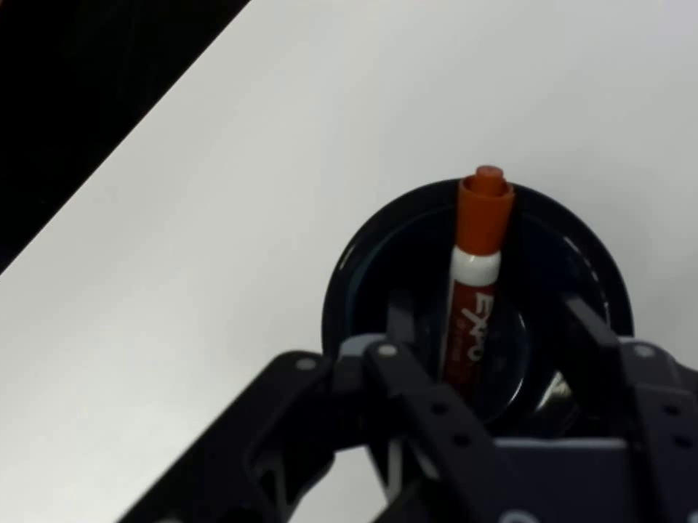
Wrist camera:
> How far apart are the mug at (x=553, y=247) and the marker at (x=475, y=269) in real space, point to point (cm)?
3.1 cm
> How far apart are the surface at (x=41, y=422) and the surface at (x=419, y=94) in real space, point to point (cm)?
25.0 cm
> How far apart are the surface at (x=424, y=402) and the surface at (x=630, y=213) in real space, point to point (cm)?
22.8 cm
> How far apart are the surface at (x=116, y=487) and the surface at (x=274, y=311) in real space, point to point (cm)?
10.6 cm
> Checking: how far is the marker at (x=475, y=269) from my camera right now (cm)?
17.7 cm
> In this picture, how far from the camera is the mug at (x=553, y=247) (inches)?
7.3 in
